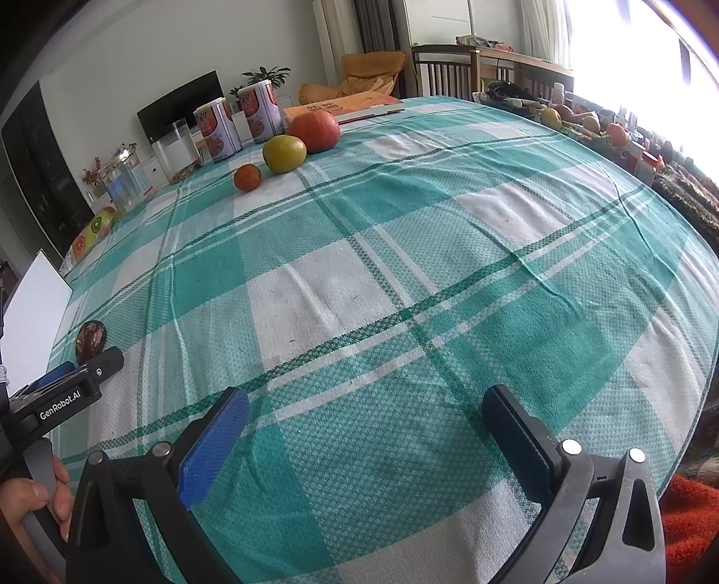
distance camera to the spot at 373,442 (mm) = 104
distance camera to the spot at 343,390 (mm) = 121
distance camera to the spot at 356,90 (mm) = 1531
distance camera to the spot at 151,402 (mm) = 126
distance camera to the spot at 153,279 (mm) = 206
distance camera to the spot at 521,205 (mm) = 190
